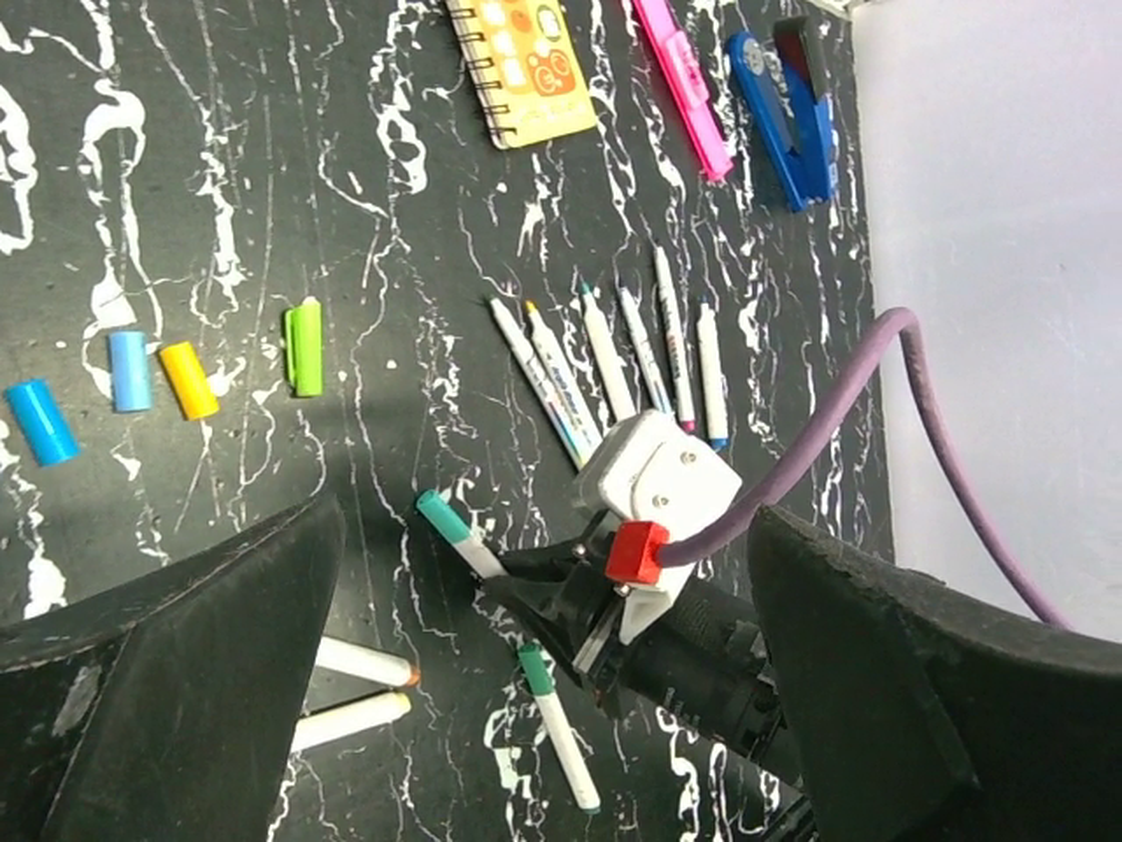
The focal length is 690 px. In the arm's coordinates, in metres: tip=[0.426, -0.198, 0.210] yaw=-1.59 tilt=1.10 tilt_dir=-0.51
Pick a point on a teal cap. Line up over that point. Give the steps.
Teal cap: at (439, 513)
Where the gripper would land: (236, 481)
Offset right in the image ~ 0.095 m
Offset up in the image ~ -0.018 m
Image right, in the arm's axes = (cos(yaw), sin(yaw)) = (cos(-1.59), sin(-1.59)) = (-0.019, -1.000)
Image up, in the arm's axes = (-sin(yaw), cos(yaw)) = (1.000, -0.019)
Move = offset right * image right + offset up * image up = 0.095 * (-0.019, -1.000) + (-0.018) * (1.000, -0.019) = (-0.020, -0.095) m
Goal = tip + move = (0.426, -0.198) + (-0.020, -0.095) = (0.406, -0.293) m
Length of the move = sqrt((-0.020)**2 + (-0.095)**2) = 0.097 m
Lined up already (within 0.02 m)? 0.097 >= 0.02, so no
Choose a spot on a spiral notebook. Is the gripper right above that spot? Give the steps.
Spiral notebook: at (516, 42)
Where the gripper would land: (236, 481)
Offset right in the image ~ 0.139 m
Offset up in the image ~ 0.242 m
Image right, in the arm's axes = (cos(yaw), sin(yaw)) = (cos(-1.59), sin(-1.59)) = (-0.019, -1.000)
Image up, in the arm's axes = (-sin(yaw), cos(yaw)) = (1.000, -0.019)
Move = offset right * image right + offset up * image up = 0.139 * (-0.019, -1.000) + 0.242 * (1.000, -0.019) = (0.239, -0.144) m
Goal = tip + move = (0.426, -0.198) + (0.239, -0.144) = (0.665, -0.342) m
Length of the move = sqrt(0.239**2 + (-0.144)**2) = 0.279 m
Lined up (within 0.02 m)? 0.279 >= 0.02, so no
